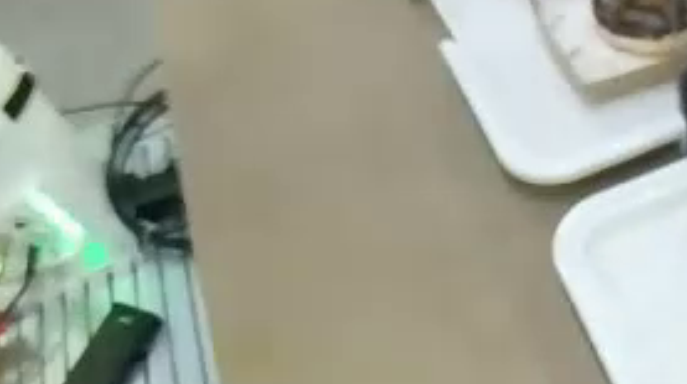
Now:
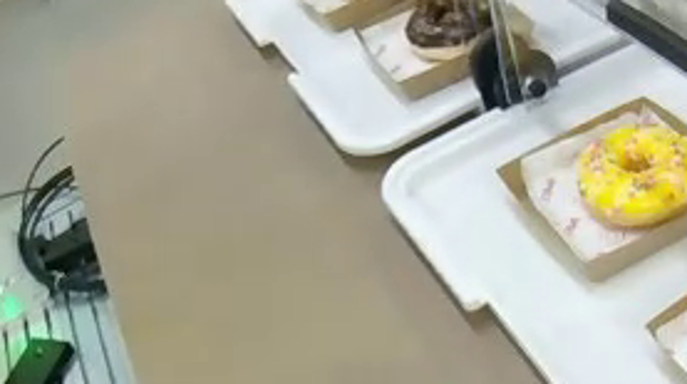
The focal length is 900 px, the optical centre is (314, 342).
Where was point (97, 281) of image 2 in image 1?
[190, 242]
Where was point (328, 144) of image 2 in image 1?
[487, 152]
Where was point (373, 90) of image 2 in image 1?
[546, 82]
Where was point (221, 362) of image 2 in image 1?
out of view
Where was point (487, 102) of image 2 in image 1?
out of view
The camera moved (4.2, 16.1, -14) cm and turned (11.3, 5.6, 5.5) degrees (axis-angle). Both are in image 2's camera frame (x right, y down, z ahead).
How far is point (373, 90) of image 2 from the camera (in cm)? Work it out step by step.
In image 1: (546, 82)
Lens distortion: too large to triangulate
Estimated depth ≈ 83.4 cm
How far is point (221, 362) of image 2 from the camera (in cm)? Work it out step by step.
In image 1: out of view, so can't triangulate
Estimated depth ≈ 68.6 cm
